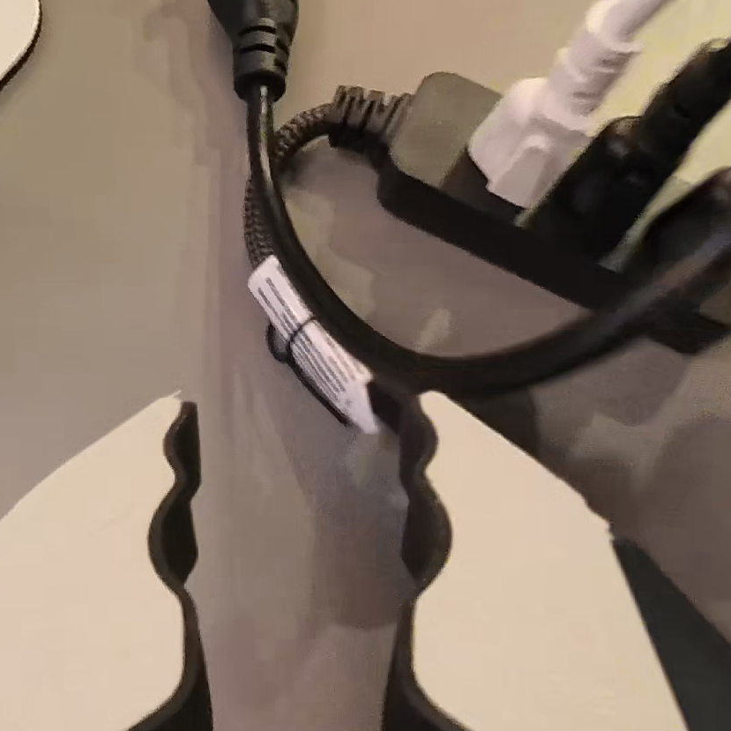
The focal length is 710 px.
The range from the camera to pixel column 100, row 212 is 0.232 m.
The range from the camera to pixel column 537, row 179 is 0.212 m.
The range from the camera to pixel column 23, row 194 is 0.231 m.
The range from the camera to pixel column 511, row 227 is 0.222 m.
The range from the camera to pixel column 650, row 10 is 0.167 m.
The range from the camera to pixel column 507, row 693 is 0.069 m.
